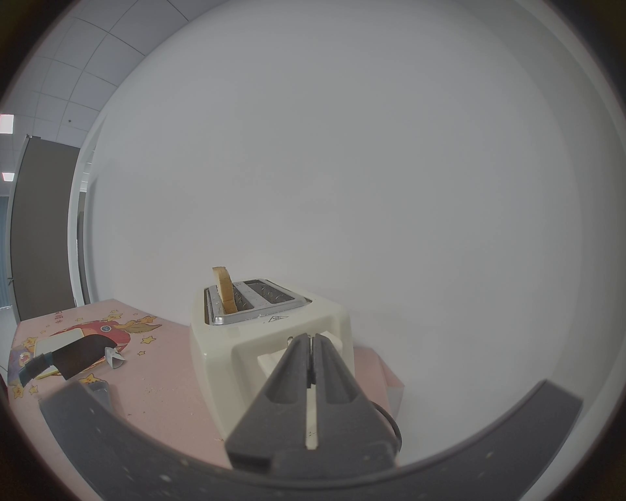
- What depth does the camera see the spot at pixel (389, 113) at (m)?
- The depth is 0.29 metres.
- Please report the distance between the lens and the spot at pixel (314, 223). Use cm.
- I'd say 32 centimetres.
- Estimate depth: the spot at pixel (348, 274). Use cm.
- The spot at pixel (348, 274) sits about 32 centimetres away.
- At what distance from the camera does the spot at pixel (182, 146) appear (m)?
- Around 0.38 metres.
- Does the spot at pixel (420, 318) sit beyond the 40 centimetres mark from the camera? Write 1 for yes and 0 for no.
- 0
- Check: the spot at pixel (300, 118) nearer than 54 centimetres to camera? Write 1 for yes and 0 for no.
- 1
